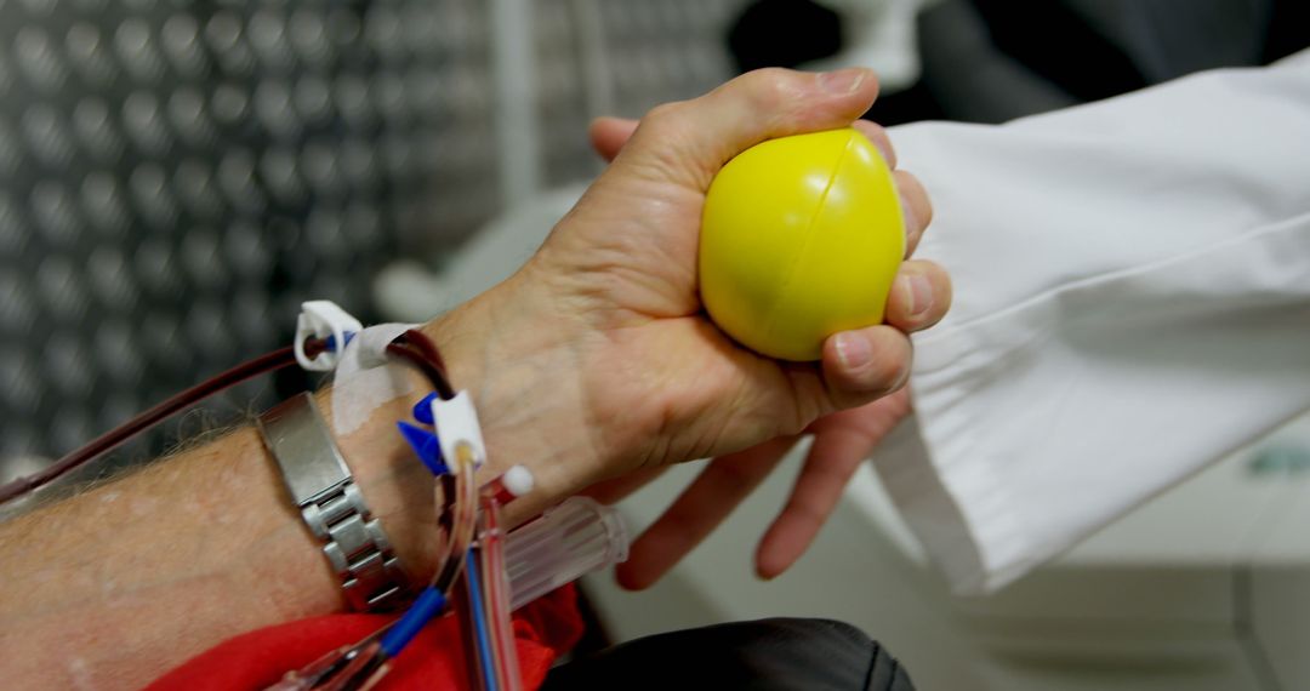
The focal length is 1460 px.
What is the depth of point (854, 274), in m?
0.39
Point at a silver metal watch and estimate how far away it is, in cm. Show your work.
Pixel: (332, 504)
Edges: (278, 405), (391, 609)
Apparent size = sqrt((391 - 278)^2 + (609 - 405)^2) = 233 px
Actual size: about 6.7 cm
Depth = focal length * actual size / apparent size = 1460 * 6.7 / 233 = 42.0 cm
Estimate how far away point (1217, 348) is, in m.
0.51
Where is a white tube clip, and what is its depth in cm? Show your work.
Pixel: (459, 430)
Edges: (449, 399), (474, 467)
Apparent size = sqrt((474 - 449)^2 + (467 - 399)^2) = 72 px
Actual size: about 1.8 cm
Depth = focal length * actual size / apparent size = 1460 * 1.8 / 72 = 36.5 cm
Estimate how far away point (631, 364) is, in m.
0.43
